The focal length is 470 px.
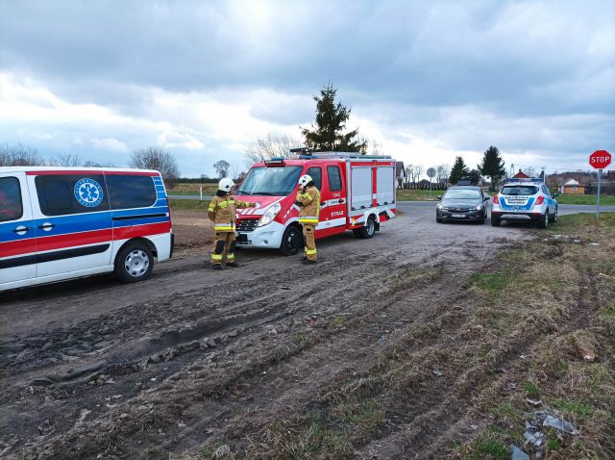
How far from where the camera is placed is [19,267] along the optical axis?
6590 mm

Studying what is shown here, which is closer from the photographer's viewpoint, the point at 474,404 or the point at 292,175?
the point at 474,404

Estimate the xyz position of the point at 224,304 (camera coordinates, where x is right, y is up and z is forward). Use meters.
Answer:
(-1.16, -1.04, 6.59)

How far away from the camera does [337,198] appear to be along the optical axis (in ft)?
40.6

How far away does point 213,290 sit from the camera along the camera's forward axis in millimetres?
7430

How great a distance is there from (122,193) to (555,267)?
8.17 m

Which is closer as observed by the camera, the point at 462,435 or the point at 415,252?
the point at 462,435

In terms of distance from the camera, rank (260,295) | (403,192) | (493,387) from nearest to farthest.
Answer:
1. (493,387)
2. (260,295)
3. (403,192)

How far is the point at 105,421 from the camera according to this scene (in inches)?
138

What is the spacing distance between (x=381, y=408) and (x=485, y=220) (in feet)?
56.2

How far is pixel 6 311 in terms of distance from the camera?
6.40 m

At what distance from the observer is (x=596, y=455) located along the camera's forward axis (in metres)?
3.02

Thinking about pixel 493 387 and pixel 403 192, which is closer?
pixel 493 387

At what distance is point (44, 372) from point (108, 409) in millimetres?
1143

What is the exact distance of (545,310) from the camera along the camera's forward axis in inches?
239

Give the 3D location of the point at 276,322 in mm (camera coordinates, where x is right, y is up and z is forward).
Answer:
(-384, -1142, 5789)

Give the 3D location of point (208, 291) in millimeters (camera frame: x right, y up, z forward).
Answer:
(-1560, -957, 7375)

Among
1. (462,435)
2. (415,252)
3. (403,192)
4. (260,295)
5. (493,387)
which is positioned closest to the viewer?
(462,435)

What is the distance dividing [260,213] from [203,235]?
466 cm

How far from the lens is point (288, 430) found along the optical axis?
337 centimetres

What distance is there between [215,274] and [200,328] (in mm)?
3157

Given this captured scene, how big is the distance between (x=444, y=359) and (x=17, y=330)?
4.89 meters

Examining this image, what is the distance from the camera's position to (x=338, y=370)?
4406mm
